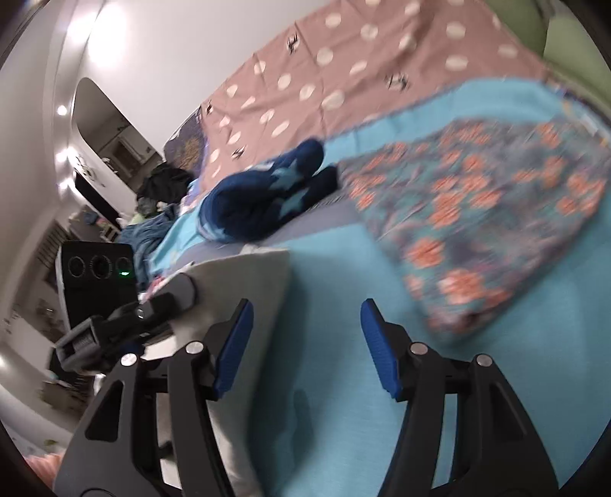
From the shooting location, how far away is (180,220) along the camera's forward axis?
88.5cm

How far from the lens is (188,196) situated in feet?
3.54

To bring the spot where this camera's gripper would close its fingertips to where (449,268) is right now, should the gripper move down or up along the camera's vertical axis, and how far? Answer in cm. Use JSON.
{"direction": "up", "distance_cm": 2.4}

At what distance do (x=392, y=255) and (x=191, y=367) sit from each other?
0.13m

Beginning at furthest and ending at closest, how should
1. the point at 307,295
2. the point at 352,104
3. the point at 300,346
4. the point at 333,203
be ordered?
the point at 352,104
the point at 333,203
the point at 307,295
the point at 300,346

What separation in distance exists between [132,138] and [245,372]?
176.62 inches

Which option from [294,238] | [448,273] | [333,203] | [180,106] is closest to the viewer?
[448,273]

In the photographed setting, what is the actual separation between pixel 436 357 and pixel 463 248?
0.06 m

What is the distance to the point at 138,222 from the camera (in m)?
1.19

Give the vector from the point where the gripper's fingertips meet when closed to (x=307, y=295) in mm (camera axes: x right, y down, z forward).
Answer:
(0, 6, 58)

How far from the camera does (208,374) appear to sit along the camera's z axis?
0.07 m

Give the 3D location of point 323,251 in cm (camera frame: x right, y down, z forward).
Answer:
(1.5, 0.8, 21.2)

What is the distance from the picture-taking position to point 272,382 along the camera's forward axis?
14.9 centimetres

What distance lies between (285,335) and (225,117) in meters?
1.16

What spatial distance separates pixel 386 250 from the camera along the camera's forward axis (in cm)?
15.0

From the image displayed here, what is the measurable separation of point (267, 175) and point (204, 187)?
80.2 cm

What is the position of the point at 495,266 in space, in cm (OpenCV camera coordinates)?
(9.5, 1.2, 9.0)

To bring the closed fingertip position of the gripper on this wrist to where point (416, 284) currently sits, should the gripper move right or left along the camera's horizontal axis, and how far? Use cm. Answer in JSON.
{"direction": "right", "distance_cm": 5.9}

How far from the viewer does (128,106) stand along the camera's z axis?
50.15 inches

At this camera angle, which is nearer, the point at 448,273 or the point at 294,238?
the point at 448,273

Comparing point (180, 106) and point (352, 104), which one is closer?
point (352, 104)

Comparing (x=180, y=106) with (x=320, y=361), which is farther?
(x=180, y=106)

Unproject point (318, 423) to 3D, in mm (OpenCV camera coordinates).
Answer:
(7, 111, 112)

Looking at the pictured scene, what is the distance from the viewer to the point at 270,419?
0.13m

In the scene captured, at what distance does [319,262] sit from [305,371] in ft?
0.31

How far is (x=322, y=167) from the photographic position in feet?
1.22

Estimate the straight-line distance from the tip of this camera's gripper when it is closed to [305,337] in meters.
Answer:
0.05
